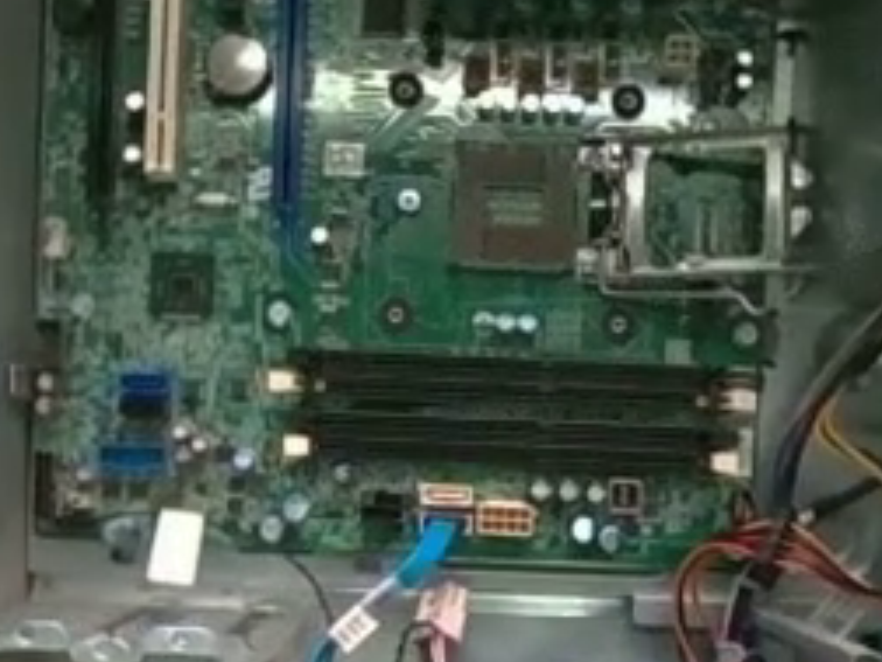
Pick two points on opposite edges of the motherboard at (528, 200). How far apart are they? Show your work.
True size ~ 24.8 cm
Endpoints: (43, 174), (804, 215)
Size in the image = sqrt((804 - 43)**2 + (215 - 174)**2) = 762 px
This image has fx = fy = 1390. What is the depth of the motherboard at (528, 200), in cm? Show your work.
Depth = focal length * true size / size in the image = 1390 * 24.8 / 762 = 45.2 cm
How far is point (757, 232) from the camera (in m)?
0.462
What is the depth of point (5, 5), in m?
0.418
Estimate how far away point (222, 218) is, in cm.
46.0
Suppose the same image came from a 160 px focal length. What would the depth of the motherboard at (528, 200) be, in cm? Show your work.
Depth = focal length * true size / size in the image = 160 * 24.8 / 762 = 5.2 cm
